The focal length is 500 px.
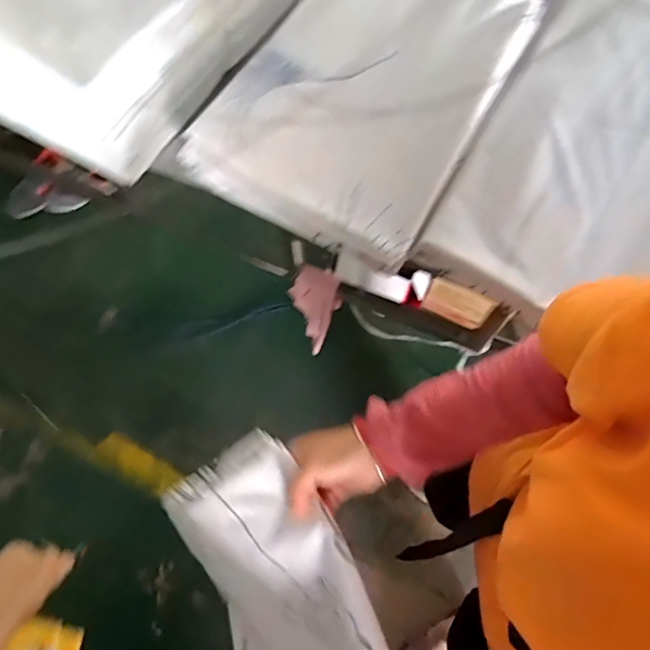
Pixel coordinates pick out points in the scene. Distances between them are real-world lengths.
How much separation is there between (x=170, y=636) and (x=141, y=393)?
24.09 inches

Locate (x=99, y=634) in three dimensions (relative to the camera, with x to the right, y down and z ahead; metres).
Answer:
(-0.521, 0.711, 1.174)

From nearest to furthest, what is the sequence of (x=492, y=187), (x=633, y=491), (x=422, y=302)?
(x=633, y=491), (x=492, y=187), (x=422, y=302)

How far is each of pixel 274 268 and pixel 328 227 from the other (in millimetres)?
325

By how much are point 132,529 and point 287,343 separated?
2.244ft

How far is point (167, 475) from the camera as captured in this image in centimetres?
133.5

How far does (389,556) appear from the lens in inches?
48.53

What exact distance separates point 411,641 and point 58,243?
1.441 metres

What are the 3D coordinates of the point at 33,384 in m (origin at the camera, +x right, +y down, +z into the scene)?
(-0.838, 0.169, 1.434)

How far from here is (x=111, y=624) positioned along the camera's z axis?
1.189 meters

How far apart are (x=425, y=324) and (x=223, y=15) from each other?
23.91 inches

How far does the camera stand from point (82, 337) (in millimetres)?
1483

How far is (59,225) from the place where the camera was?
1494 mm

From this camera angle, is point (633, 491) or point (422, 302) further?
point (422, 302)

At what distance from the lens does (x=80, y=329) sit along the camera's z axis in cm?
149.0

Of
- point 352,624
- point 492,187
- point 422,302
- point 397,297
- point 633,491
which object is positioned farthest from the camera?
point 422,302

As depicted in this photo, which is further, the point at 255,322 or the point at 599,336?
the point at 255,322

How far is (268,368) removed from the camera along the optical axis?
4.743 feet

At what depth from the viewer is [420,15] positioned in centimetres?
86.1

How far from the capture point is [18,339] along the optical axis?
1457 millimetres

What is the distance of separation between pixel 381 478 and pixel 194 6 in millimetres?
697

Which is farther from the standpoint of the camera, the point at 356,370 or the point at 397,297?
the point at 356,370

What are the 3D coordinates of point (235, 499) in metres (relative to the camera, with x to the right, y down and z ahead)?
(-0.084, 0.163, 0.474)
